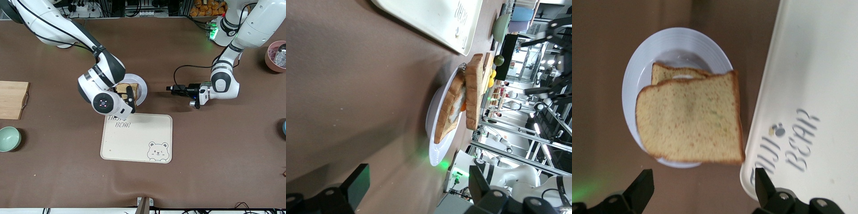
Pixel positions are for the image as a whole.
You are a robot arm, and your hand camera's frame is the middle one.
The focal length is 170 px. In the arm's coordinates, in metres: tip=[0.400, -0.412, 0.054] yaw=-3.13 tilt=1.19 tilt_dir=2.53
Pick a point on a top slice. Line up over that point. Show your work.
Top slice: at (474, 90)
Spot straight below the gripper: (367, 151)
Gap right in the picture ~ 0.183 m
Gap up in the picture ~ -0.010 m (measured in the arm's xy plane; from this camera angle, the point appears above the landing spot)
Picture right, in the arm's axes = (cos(yaw), sin(yaw)) = (cos(-3.13), sin(-3.13)) = (-1.000, -0.012)
Picture up, in the arm's axes = (-sin(yaw), cos(yaw)) = (0.012, -1.000)
Move = gap right * picture right + gap up * picture up = 0.183 * (-1.000, -0.012) + (-0.010) * (0.012, -1.000) = (-0.183, 0.008) m
Goal = tip + move = (0.400, -0.412) + (-0.183, 0.008) = (0.217, -0.404) m
Distance to move = sqrt((-0.183)**2 + 0.008**2) = 0.183 m
Lined up already (within 0.02 m)? 0.183 >= 0.02, so no
